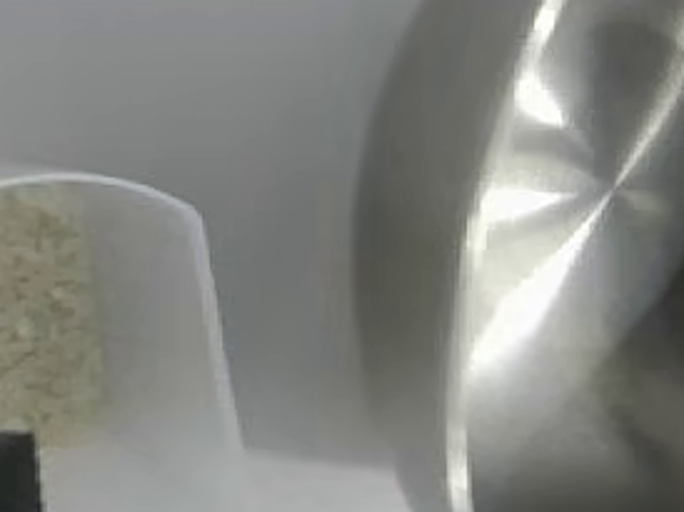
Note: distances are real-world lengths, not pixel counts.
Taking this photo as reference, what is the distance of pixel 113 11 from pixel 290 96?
0.144ft

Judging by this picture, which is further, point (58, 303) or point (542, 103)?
point (542, 103)

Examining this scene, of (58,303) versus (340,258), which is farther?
(340,258)

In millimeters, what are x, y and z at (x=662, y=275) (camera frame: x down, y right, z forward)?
(5, 81, 319)

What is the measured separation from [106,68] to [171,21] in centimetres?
1.7

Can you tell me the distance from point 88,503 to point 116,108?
0.276 feet

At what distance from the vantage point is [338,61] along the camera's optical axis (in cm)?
30.0

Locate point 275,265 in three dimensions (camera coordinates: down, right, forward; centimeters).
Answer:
(0.2, -1.5, 30.2)

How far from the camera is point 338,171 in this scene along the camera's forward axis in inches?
12.01

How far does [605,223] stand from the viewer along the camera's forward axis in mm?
319

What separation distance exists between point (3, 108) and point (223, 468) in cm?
9.4

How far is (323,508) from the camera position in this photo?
1.043 feet

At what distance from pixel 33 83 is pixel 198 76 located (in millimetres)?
35

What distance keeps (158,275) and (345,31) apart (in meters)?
0.070

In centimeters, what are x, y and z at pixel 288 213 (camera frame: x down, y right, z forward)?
(-1.0, -1.2, 30.1)

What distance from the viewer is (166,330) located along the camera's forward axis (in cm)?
29.1

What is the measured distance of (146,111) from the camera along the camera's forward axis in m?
0.282

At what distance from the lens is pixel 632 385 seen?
314 millimetres

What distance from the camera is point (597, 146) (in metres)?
0.313

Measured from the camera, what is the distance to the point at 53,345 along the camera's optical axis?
257 mm
